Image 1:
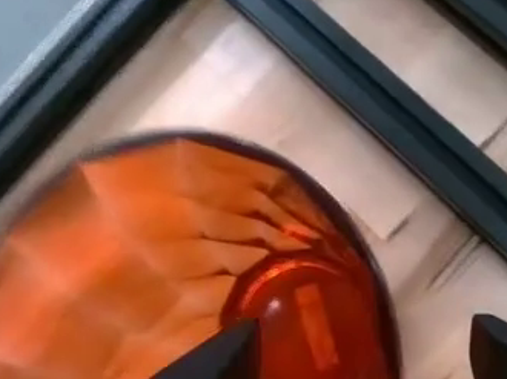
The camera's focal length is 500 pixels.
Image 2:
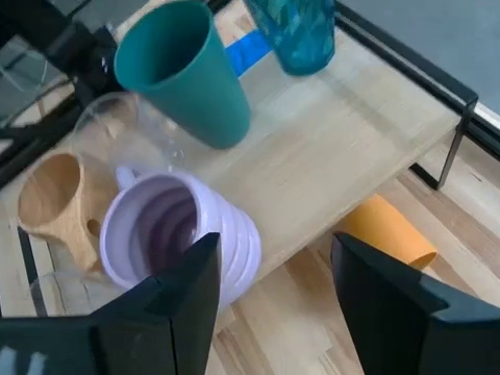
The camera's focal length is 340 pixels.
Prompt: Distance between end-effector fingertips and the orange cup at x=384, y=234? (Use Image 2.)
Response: 26.2 cm

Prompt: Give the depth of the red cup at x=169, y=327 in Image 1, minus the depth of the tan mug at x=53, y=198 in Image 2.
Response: -14.8 cm

